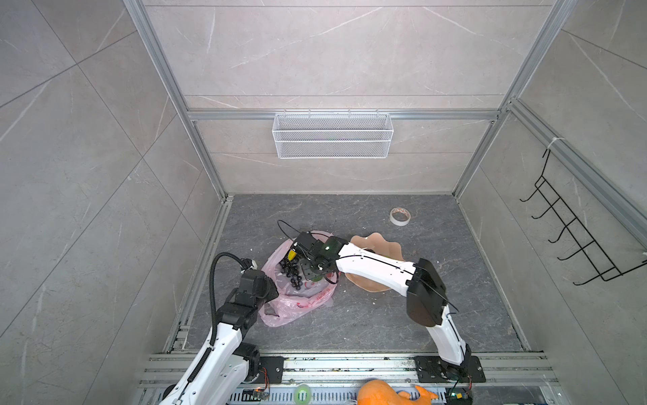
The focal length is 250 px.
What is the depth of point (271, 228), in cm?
109.8
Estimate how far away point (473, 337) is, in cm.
81.8
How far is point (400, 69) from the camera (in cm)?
82.1
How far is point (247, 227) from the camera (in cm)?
110.5
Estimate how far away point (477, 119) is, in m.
0.962
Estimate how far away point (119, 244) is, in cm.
65.7
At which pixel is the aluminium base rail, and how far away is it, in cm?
(158, 371), 76.3 cm
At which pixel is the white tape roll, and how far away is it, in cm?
(393, 221), 110.8 cm
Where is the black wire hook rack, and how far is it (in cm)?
(552, 198), 75.1 cm
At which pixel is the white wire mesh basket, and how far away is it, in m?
(295, 140), 0.894 m
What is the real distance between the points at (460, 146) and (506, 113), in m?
0.190
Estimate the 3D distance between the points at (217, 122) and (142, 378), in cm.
90.1
